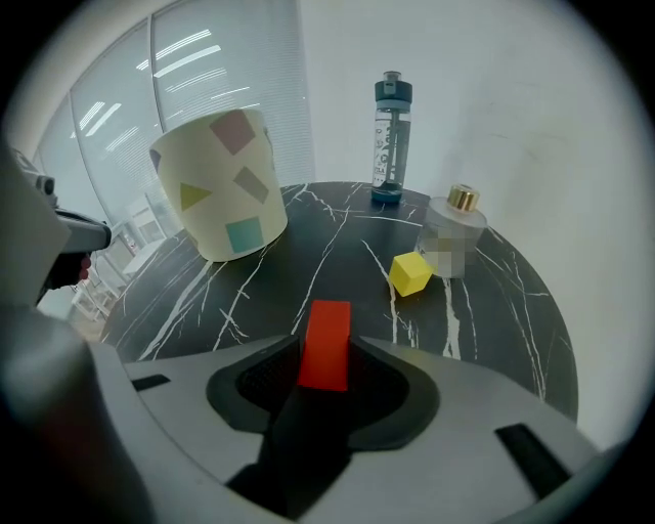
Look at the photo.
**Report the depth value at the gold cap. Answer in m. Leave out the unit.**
0.118

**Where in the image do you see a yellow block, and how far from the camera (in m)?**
x=411, y=273, 0.132 meters

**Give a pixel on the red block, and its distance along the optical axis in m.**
x=325, y=344, 0.100 meters

